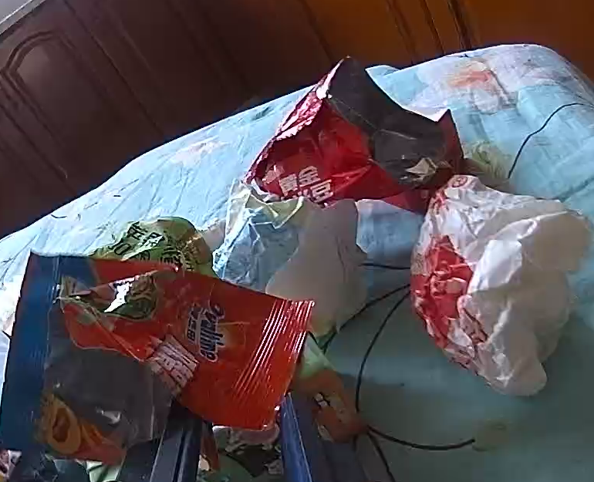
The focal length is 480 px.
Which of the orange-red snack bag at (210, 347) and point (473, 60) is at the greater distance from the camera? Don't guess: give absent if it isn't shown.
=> point (473, 60)
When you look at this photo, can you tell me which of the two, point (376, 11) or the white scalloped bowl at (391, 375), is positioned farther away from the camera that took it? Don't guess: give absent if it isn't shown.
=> absent
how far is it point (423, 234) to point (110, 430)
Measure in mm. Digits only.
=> 106
